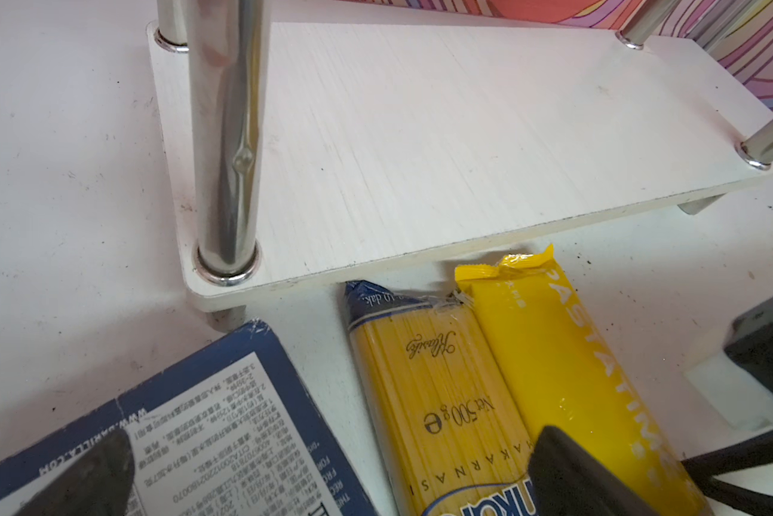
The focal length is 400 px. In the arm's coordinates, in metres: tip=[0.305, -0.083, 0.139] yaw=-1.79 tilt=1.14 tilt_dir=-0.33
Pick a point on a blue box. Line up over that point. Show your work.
Blue box: pixel (225, 470)
Spot straight below the gripper: (289, 488)
Offset right in the picture ≈ -0.022 m
Offset up in the picture ≈ 0.004 m
Picture right, in the arm's axes = (cos(yaw), sin(yaw)) = (cos(-1.79), sin(-1.79)) = (-0.217, -0.976)
Picture up, in the arm's axes = (-sin(yaw), cos(yaw)) = (0.976, -0.217)
Move = offset right · picture right + offset up · picture up = -0.022 · (-0.217, -0.976) + 0.004 · (0.976, -0.217) = (0.009, 0.021) m
Target = tip + move = (0.305, -0.083) + (0.009, 0.021) = (0.314, -0.062) m
Length of the move = √(0.009² + 0.021²) = 0.023 m
Already lined up (within 0.02 m)? 0.023 ≥ 0.02, so no
